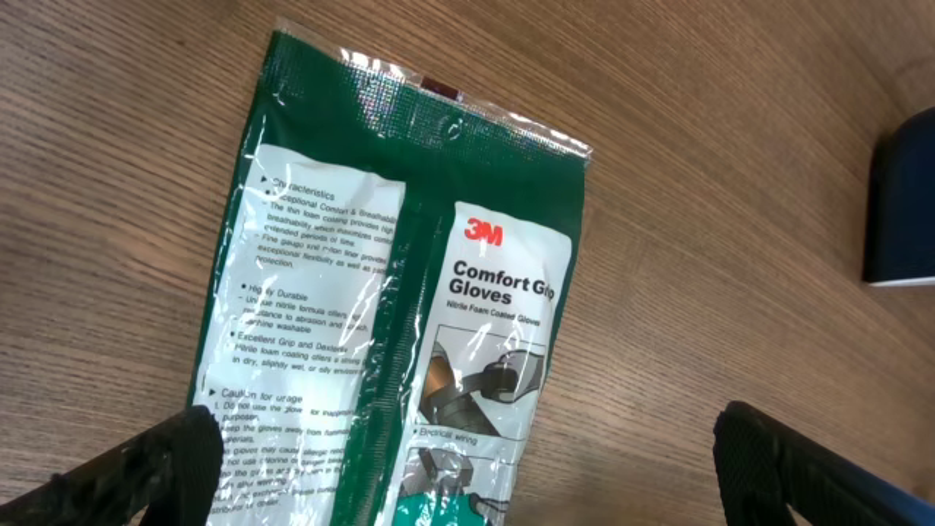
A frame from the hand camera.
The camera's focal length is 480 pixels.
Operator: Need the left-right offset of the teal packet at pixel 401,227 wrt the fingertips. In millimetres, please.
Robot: Left by 24 mm
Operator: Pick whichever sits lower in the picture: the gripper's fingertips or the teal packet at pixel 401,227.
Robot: The gripper's fingertips
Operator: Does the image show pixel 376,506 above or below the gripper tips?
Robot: Below
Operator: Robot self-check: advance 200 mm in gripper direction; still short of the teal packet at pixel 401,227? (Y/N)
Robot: N
